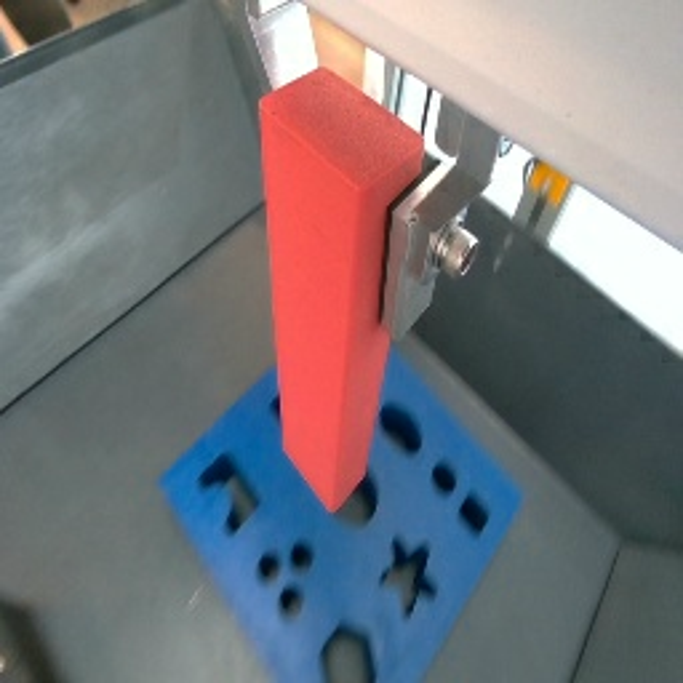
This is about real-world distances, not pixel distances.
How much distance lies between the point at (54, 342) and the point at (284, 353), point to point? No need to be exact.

39 centimeters

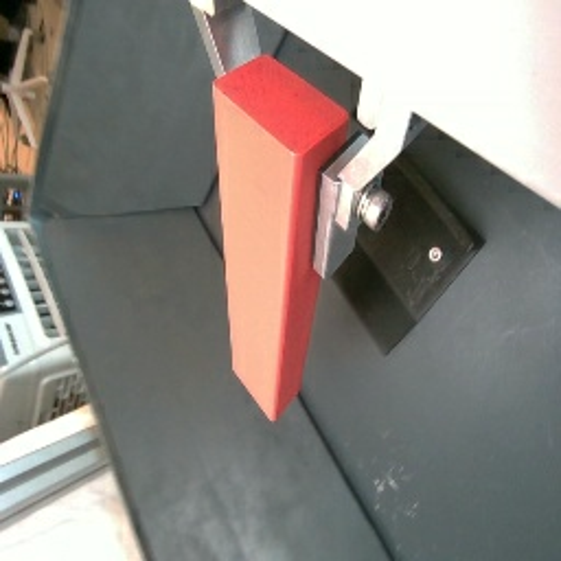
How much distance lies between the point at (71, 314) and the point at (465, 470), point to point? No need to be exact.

47 centimeters

